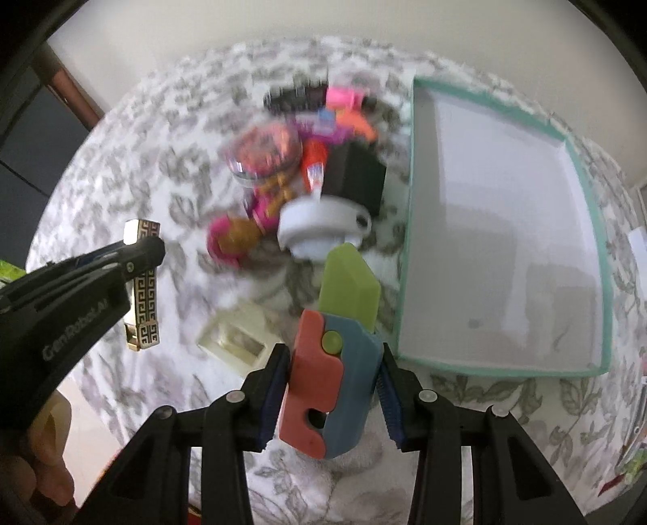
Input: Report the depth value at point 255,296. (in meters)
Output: 0.194 m
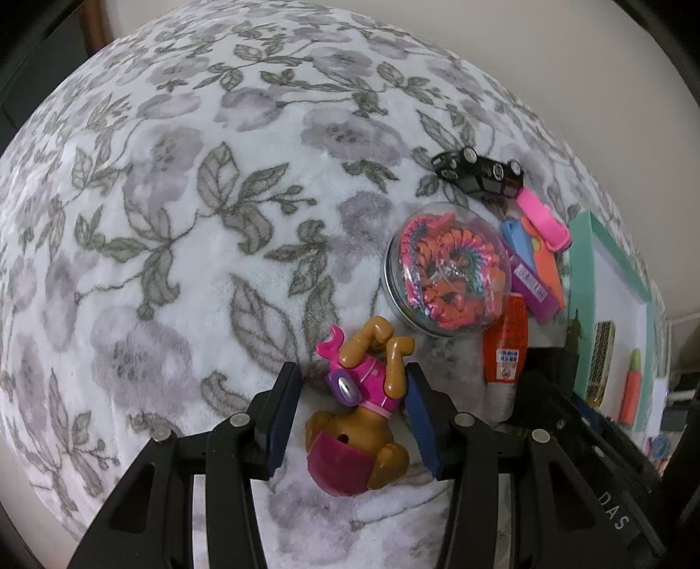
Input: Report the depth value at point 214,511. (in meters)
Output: 0.039 m
